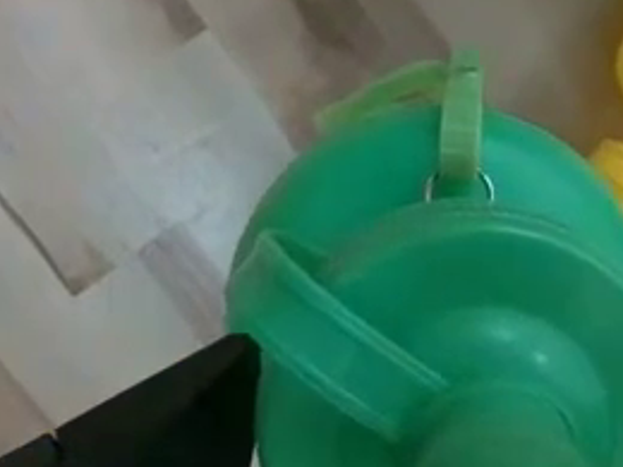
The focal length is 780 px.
Order the spot at pixel (x=533, y=372) and the spot at pixel (x=252, y=70) by distance to the camera: which is closest?
(A) the spot at pixel (x=533, y=372)
(B) the spot at pixel (x=252, y=70)
Answer:
A
Under 50 cm from the camera, the spot at pixel (x=432, y=44)?
(A) Yes
(B) No
Answer:
A
Please give distance of the spot at pixel (x=343, y=176) from the spot at pixel (x=585, y=137).
(A) 8.3 cm
(B) 27.1 cm
(C) 15.0 cm
Answer:
C
Depth to the spot at pixel (x=609, y=334), please.
(A) 5.9 cm
(B) 9.0 cm
(C) 3.8 cm
Answer:
B
Say the depth of the spot at pixel (x=585, y=137).
(A) 24.5 cm
(B) 35.1 cm
Answer:
A
